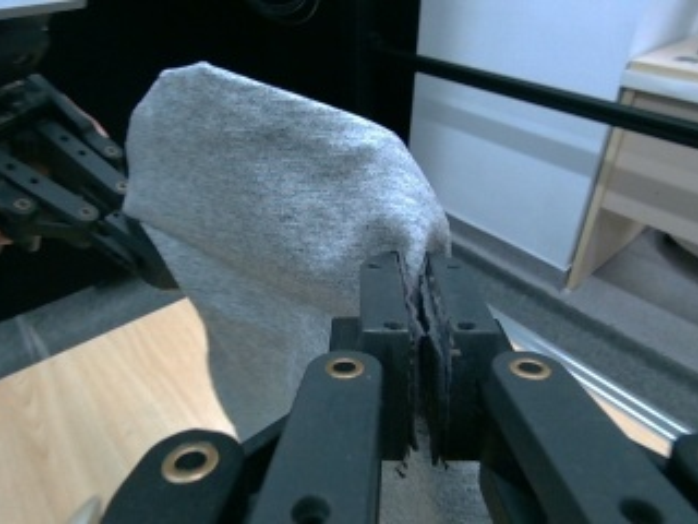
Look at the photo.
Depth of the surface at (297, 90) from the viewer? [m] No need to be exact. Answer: 1.54 meters
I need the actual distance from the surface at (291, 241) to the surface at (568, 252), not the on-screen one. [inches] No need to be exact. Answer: 61 inches
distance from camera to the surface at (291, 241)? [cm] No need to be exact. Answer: 14 centimeters
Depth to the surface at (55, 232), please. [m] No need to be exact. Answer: 0.21 meters
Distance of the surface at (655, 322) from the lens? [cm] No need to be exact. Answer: 142 centimeters
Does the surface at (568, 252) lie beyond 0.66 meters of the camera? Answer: yes
